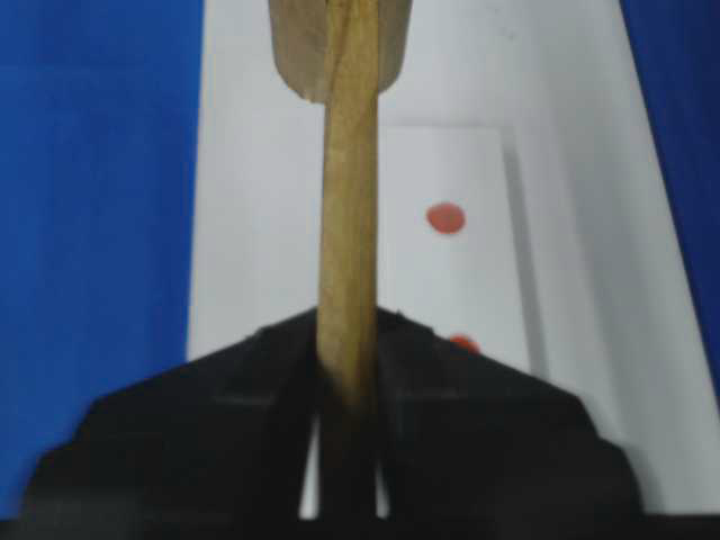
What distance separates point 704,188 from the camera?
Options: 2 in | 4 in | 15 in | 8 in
15 in

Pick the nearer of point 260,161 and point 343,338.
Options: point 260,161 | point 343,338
point 343,338

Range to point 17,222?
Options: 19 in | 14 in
14 in

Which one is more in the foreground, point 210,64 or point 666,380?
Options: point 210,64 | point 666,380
point 666,380

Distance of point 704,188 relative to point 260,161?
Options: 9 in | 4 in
9 in

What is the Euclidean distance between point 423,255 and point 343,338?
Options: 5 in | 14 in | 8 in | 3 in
8 in

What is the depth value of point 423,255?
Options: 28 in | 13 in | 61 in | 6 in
13 in

